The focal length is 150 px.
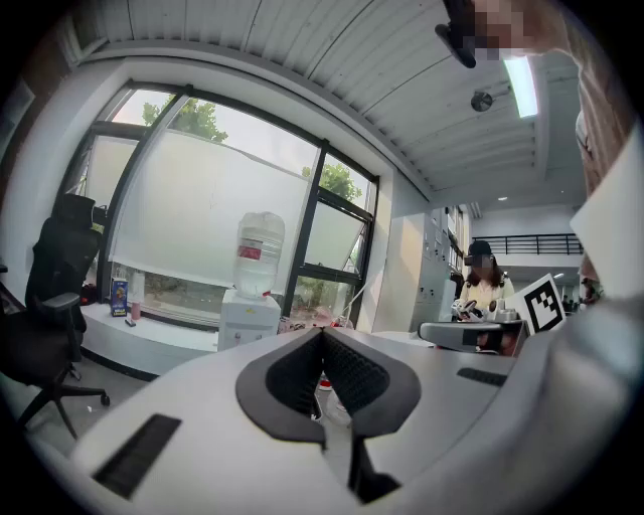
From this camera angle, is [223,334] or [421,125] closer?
[223,334]

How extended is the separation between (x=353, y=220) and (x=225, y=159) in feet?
5.04

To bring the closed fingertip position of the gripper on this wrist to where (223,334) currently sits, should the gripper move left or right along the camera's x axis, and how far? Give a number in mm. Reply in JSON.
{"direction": "left", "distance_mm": 485}

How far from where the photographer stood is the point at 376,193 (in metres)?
1.95

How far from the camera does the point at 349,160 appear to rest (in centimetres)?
177.2

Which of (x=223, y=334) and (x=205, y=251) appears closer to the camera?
(x=223, y=334)

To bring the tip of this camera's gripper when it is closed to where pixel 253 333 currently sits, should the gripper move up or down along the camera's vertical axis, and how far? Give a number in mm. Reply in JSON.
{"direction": "down", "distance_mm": 370}

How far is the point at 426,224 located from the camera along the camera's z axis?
53.32 inches

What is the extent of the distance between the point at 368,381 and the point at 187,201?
1531mm

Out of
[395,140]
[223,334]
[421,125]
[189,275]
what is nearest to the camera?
[223,334]

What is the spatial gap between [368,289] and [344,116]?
196.2 cm

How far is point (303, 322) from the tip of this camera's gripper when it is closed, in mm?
1680

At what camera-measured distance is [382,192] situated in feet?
6.16

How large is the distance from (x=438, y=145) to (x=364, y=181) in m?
1.11

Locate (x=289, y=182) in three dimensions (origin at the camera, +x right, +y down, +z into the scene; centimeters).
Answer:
(-32.1, -70.9, 142.0)

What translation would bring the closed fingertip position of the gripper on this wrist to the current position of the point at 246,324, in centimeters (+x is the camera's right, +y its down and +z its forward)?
(-38.1, 29.7, 55.9)

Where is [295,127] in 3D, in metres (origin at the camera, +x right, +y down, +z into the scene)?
(-0.291, -1.405, 1.392)

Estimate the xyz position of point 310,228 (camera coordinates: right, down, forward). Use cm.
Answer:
(-10.8, -23.9, 144.8)

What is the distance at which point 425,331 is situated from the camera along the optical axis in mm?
177

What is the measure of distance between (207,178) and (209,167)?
0.11m

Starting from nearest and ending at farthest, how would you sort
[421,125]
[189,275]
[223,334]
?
[223,334] → [189,275] → [421,125]

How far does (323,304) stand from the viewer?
1754 millimetres

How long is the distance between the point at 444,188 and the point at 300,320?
3.08 meters

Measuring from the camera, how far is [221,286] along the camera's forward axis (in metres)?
1.14

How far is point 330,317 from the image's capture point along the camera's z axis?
1.80m

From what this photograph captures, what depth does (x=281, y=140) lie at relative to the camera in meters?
1.36

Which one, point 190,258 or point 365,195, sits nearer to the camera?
point 190,258
